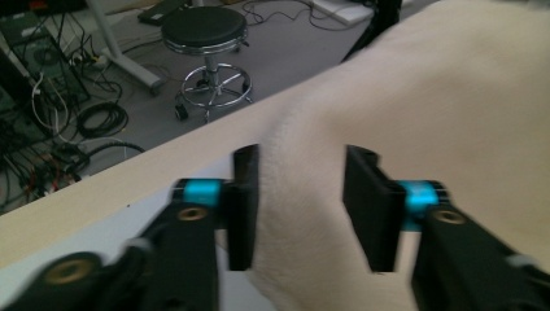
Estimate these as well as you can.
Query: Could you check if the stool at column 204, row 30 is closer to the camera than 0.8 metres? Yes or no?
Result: No.
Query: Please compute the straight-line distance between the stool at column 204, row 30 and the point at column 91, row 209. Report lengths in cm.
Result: About 89.2 centimetres.
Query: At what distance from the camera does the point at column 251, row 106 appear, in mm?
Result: About 406 millimetres.
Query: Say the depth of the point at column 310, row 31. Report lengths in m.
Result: About 1.979 metres.
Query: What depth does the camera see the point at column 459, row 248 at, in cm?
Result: About 6.0 centimetres.
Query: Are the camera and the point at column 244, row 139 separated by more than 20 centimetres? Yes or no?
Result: Yes.
